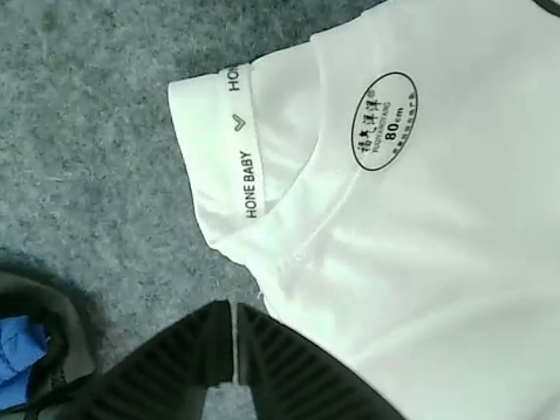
Question: What's the camera depth reading for the surface at (x=196, y=275)? Round it.
Answer: The distance between the lens and the surface at (x=196, y=275) is 0.21 meters.

Question: Tell me how far into the scene the surface at (x=144, y=243) sits, measured from the camera. Round it.
Answer: The surface at (x=144, y=243) sits 0.20 meters from the camera.

Question: How far is the surface at (x=223, y=321) from me, looking through this camera? Round it.
Answer: The z-distance from the camera to the surface at (x=223, y=321) is 0.12 meters.

Question: Which sits closer to the camera, the surface at (x=243, y=412) or the surface at (x=321, y=163), in this frame?
Answer: Between the surface at (x=243, y=412) and the surface at (x=321, y=163), the one more in the foreground is the surface at (x=321, y=163).

Question: In this picture, how far from the camera is the surface at (x=539, y=249)? Round it.
Answer: The depth of the surface at (x=539, y=249) is 0.21 meters.

Question: If you measured straight from the surface at (x=539, y=249) to the surface at (x=243, y=412) with a ruler, what would you get? Round it.
Answer: In the real scene, the surface at (x=539, y=249) and the surface at (x=243, y=412) are separated by 0.14 meters, point to point.

